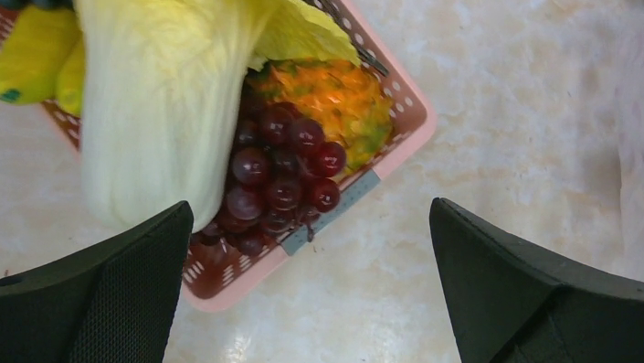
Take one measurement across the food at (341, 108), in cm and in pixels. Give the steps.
Physical size ~ 8.4 cm
Opposite edges: (289, 60), (382, 146)
Size in pixels = sqrt((382 - 289)**2 + (146 - 60)**2) = 127 px
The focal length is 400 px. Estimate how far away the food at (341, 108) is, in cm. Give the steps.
Distance from the camera = focal length * physical size / size in pixels = 400 * 8.4 / 127 = 26.5 cm
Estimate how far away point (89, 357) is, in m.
0.081
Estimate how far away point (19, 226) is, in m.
0.304
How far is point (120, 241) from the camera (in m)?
0.103
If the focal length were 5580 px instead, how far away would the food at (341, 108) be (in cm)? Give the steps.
Distance from the camera = focal length * physical size / size in pixels = 5580 * 8.4 / 127 = 369.1 cm
